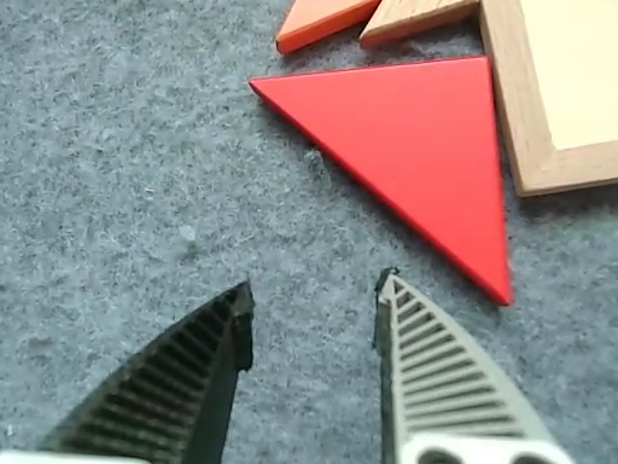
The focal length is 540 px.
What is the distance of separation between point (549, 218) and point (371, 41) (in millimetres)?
70

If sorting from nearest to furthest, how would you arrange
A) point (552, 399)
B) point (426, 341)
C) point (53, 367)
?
point (426, 341) → point (552, 399) → point (53, 367)

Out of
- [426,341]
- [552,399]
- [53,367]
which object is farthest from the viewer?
[53,367]

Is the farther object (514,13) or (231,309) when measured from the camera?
(514,13)

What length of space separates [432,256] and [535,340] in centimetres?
3.3

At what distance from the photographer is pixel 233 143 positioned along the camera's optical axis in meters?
0.17

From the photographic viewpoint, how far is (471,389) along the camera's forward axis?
3.59 inches

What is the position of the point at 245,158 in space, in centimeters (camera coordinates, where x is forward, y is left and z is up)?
(16.6, 2.0, 2.2)

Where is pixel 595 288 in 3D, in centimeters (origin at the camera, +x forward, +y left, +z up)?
(14.5, -7.4, -1.4)

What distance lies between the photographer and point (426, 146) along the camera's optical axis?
149mm

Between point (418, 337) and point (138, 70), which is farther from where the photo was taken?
point (138, 70)

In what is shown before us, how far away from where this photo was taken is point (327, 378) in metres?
0.15

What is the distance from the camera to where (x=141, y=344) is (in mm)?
163

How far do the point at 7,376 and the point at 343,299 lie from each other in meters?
0.11

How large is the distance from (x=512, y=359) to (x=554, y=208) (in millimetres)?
42

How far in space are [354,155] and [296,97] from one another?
0.081 ft

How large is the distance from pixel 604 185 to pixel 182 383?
0.12 m

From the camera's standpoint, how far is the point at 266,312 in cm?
15.8

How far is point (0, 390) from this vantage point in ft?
0.55

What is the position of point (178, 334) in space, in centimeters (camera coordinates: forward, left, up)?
(11.1, 2.7, -2.1)

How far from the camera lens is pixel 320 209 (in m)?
0.16

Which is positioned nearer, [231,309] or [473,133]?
[231,309]

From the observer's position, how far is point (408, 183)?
14.8 cm
